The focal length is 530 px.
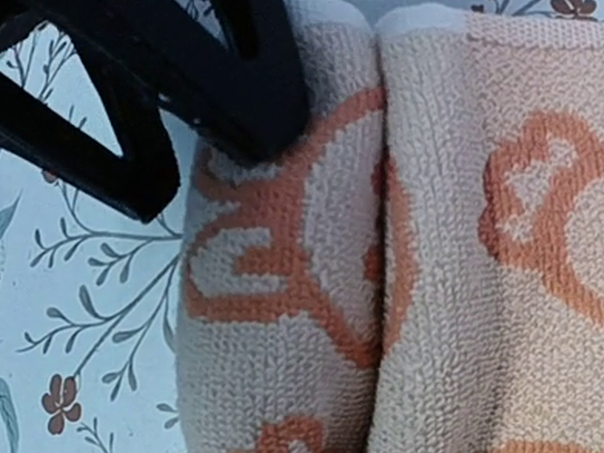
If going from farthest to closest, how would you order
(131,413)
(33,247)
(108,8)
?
(33,247) > (131,413) > (108,8)

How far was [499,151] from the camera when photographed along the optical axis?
98mm

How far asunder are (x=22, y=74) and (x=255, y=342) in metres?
0.176

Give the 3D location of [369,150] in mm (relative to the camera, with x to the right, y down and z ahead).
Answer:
(12, -13, 90)

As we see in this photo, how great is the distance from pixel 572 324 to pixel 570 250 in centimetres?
1.4

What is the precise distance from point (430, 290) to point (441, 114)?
3.2cm

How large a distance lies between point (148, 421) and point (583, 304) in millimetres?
106

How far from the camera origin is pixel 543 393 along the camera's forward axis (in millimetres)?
84

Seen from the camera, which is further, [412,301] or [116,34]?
[412,301]

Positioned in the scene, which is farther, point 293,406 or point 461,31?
point 461,31

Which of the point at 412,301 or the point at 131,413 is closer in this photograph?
the point at 412,301

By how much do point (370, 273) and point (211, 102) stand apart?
38mm

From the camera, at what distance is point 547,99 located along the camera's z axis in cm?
9.9

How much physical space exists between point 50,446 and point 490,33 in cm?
16.4

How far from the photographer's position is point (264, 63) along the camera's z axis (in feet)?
0.268

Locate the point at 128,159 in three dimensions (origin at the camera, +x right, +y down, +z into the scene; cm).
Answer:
(-4.0, -1.6, 11.7)

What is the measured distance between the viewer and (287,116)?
8.5 cm

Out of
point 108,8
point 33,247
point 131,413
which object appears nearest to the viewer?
point 108,8

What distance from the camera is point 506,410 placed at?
8.6cm

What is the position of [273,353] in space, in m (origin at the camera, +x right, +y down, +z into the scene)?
(-0.004, 0.019, 0.077)

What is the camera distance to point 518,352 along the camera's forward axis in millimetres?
88

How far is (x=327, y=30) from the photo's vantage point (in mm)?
93

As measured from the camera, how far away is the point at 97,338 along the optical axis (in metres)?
0.140
